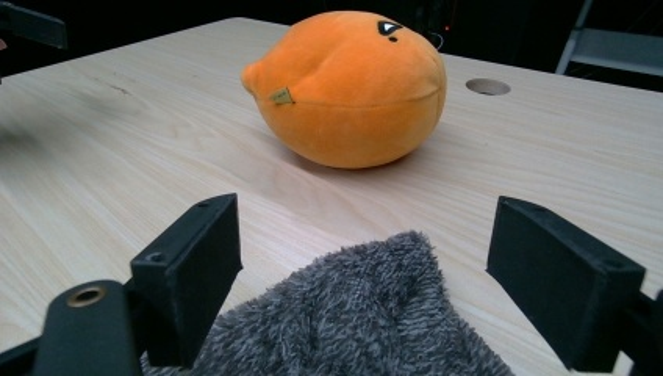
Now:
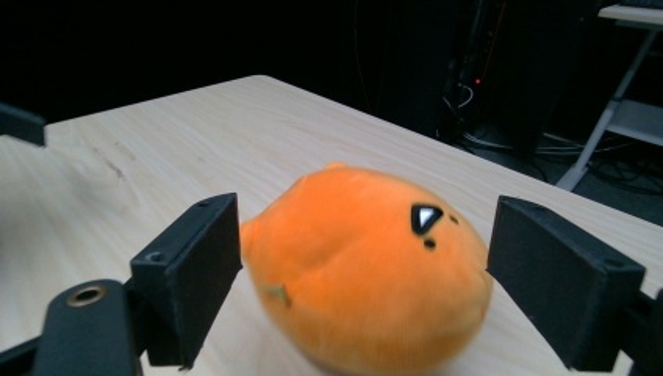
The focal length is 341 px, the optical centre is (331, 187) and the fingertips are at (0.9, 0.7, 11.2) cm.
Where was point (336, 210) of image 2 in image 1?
[320, 28]
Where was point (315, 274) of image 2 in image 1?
[310, 77]
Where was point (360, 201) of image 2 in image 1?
[338, 21]
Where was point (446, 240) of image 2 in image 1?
[405, 37]
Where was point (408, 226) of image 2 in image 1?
[376, 30]
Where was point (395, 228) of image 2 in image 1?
[366, 33]
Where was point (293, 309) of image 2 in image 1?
[296, 104]
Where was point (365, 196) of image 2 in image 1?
[341, 17]
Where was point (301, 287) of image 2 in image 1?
[300, 88]
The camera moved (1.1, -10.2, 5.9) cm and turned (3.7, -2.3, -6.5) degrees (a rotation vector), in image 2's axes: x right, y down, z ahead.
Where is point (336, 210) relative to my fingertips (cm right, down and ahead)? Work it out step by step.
Same point in image 1: (320, 28)
Lens distortion: small
With the camera's turn undone = (320, 28) rotated by (-3.7, 2.3, 6.5) degrees = (350, 54)
Parallax in y = 54 − 210 = -156 px
Pixels from centre = 54 − 187 = -133 px
Depth = (focal length × move down − pixels from centre × move ahead) ÷ parallax = (341 × (-10.2) − (-133) × 5.9) ÷ (-156) = (-3478.2 − (-784.7)) ÷ (-156) = -2693.5 ÷ (-156) = 17.3 cm
Right of the camera = (x − centre x) × depth ÷ focal length = (336 − 331) × 17.3 ÷ 341 = 0.3 cm
Down from the camera = (y − centre y) × depth ÷ focal length = (210 − 187) × 17.3 ÷ 341 = 1.2 cm
Offset = (right, down, depth) − fingertips = (0.3, 1.2, 17.3) − (0.9, 0.7, 11.2) = (-0.6, 0.5, 6.1) cm
Between the fingers? no
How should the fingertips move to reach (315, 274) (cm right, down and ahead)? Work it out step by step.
Same point in image 1: (310, 77)
Lens distortion: small
With the camera's turn undone = (310, 77) rotated by (-3.7, 2.3, 6.5) degrees = (335, 100)
Parallax in y = 100 − 274 = -174 px
Pixels from centre = 100 − 187 = -87 px
Depth = (focal length × move down − pixels from centre × move ahead) ÷ parallax = (341 × (-10.2) − (-87) × 5.9) ÷ (-174) = (-3478.2 − (-513.3)) ÷ (-174) = -2964.9 ÷ (-174) = 17.0 cm
Right of the camera = (x − centre x) × depth ÷ focal length = (315 − 331) × 17.0 ÷ 341 = -0.8 cm
Down from the camera = (y − centre y) × depth ÷ focal length = (274 − 187) × 17.0 ÷ 341 = 4.3 cm
Offset = (right, down, depth) − fingertips = (-0.8, 4.3, 17.0) − (0.9, 0.7, 11.2) = (-1.7, 3.6, 5.8) cm
Between the fingers? no
